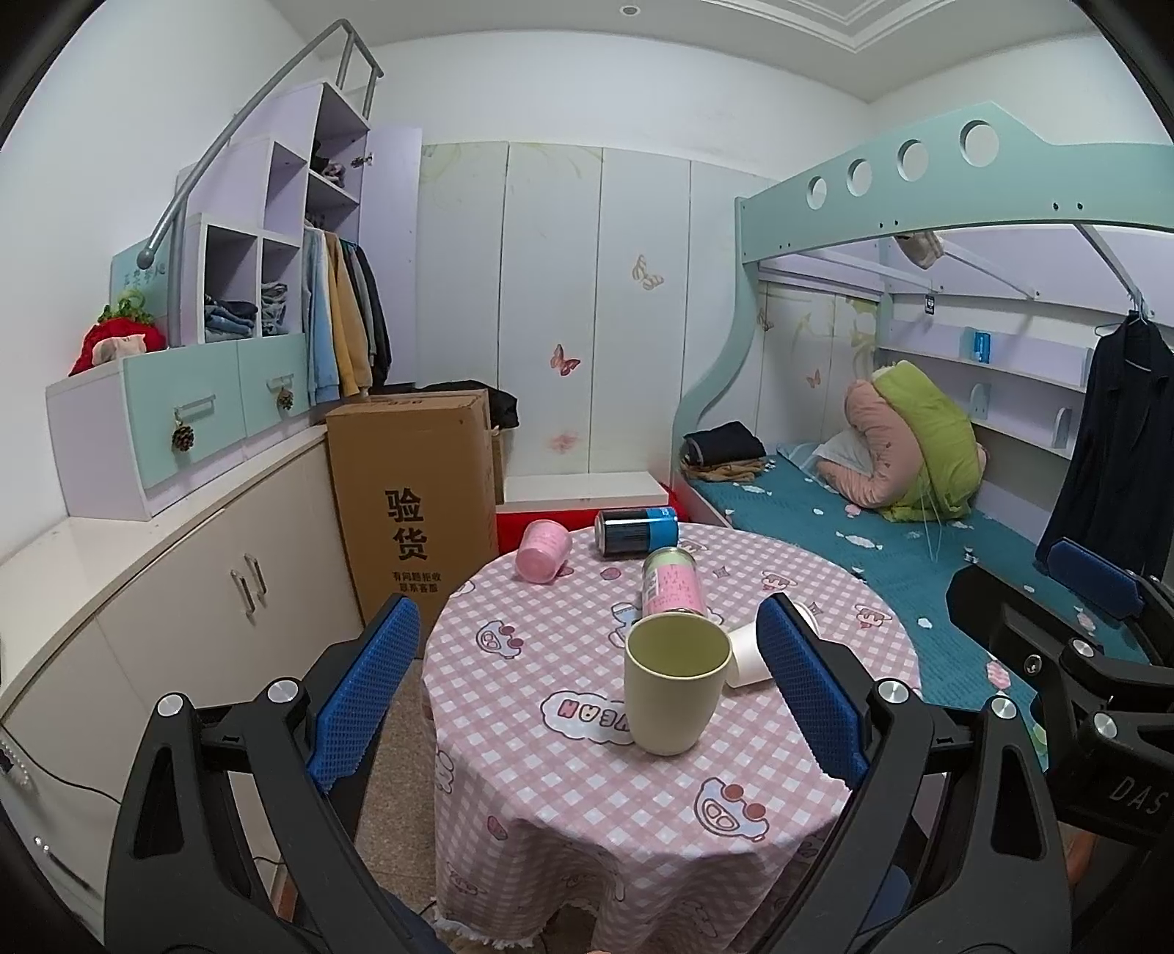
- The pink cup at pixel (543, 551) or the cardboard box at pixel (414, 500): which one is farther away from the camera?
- the cardboard box
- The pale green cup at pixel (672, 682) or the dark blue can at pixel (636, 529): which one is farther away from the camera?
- the dark blue can
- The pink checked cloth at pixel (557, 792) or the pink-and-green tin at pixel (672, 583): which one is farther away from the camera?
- the pink-and-green tin
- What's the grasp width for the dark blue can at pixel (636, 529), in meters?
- 0.069 meters
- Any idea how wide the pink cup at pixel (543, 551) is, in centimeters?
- 6.4 centimeters
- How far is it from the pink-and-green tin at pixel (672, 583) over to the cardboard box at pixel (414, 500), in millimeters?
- 924 millimeters
